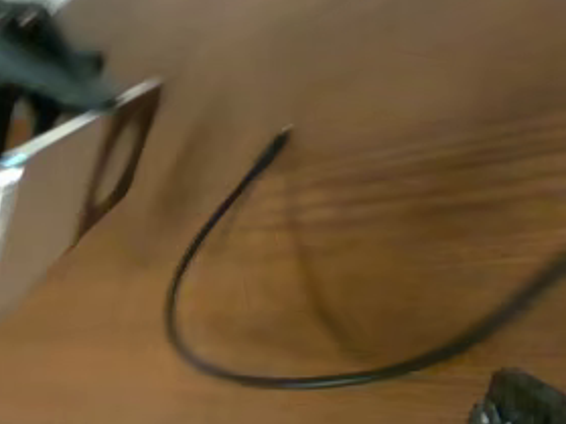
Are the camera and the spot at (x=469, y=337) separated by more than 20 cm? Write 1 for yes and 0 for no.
1
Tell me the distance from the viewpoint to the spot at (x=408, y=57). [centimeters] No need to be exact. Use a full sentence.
From where the picture was taken, the spot at (x=408, y=57) is about 33 cm away.
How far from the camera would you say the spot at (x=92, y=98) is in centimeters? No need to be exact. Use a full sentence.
The spot at (x=92, y=98) has a depth from the camera of 26 cm.
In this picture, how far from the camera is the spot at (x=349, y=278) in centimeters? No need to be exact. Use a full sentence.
From the viewpoint of this photo, the spot at (x=349, y=278) is 30 cm away.
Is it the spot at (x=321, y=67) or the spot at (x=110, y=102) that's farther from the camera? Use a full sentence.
Given the spot at (x=321, y=67) and the spot at (x=110, y=102), the farther one from the lens is the spot at (x=321, y=67).
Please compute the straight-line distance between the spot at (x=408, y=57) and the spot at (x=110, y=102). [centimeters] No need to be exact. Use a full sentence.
Between the spot at (x=408, y=57) and the spot at (x=110, y=102), the distance is 15 cm.
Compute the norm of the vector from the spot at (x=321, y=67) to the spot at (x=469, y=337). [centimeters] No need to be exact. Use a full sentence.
In the real scene, the spot at (x=321, y=67) and the spot at (x=469, y=337) are separated by 18 cm, point to point.
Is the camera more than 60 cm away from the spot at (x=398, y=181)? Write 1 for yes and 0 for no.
0
